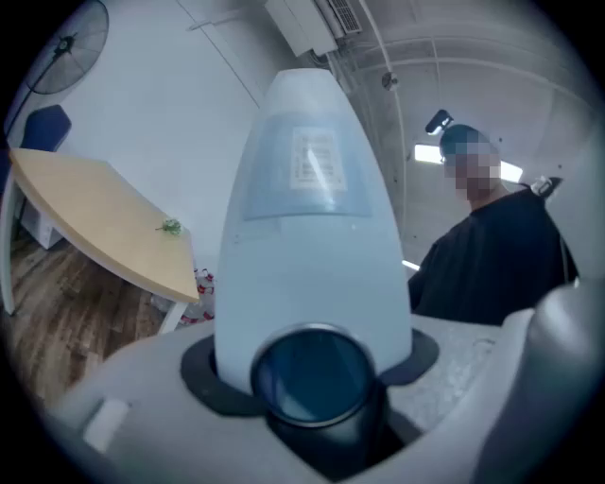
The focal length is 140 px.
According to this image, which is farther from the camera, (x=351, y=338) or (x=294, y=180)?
(x=294, y=180)

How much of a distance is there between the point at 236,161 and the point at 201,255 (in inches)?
44.60

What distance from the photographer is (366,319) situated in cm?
5.7

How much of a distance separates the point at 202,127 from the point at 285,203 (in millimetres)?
1763

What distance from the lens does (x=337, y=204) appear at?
76mm

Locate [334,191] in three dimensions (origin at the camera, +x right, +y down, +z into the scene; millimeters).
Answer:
(16, -28, 78)

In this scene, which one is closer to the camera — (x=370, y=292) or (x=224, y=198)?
(x=370, y=292)

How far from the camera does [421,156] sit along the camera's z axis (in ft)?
4.460

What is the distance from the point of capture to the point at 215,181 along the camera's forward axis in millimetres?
1290

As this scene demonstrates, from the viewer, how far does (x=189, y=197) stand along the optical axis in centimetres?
115.5

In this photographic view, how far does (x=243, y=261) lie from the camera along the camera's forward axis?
2.62 inches

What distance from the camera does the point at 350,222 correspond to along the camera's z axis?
0.234 feet

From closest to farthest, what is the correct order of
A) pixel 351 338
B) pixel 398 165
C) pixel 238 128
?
1. pixel 351 338
2. pixel 238 128
3. pixel 398 165

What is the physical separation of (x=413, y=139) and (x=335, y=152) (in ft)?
10.027

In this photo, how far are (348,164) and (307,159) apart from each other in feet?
0.087

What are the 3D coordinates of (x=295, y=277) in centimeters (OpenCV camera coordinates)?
(-0.5, 1.7, 6.3)

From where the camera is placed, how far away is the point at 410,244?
3804mm

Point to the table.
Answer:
(99, 221)
